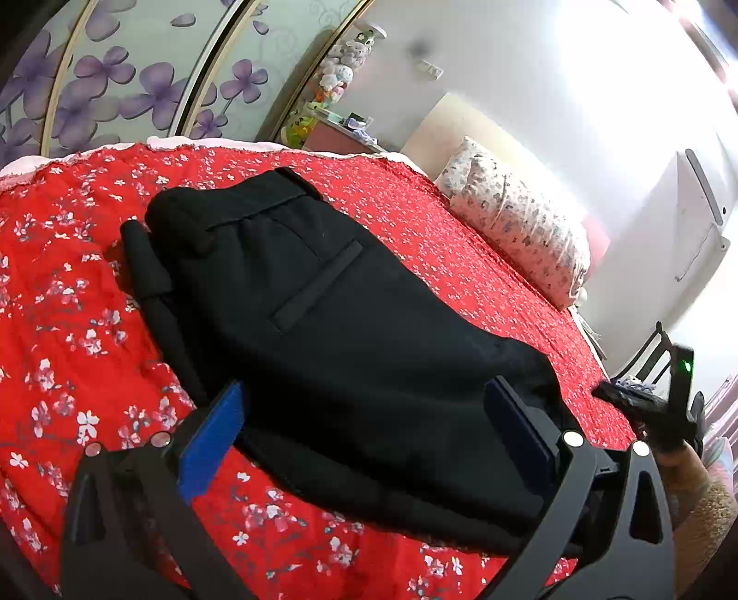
Operator: From where the camera is, is the spot at x=418, y=71 the more distant one compared to the spot at x=404, y=320? Yes or no?
Robot: Yes
Operator: Can you tell how far the spot at x=272, y=118 is from the camera? No need to be exact.
Robot: 1573mm
Operator: If I'm looking through this camera, how far away is the spot at x=399, y=240? No need to be exact.
Robot: 424mm
Operator: Please report the distance between the lens and the spot at x=389, y=237. No need to be exact.
Robot: 409mm
Operator: Which is the far one, the spot at x=418, y=122 or the spot at x=146, y=354?
Robot: The spot at x=418, y=122
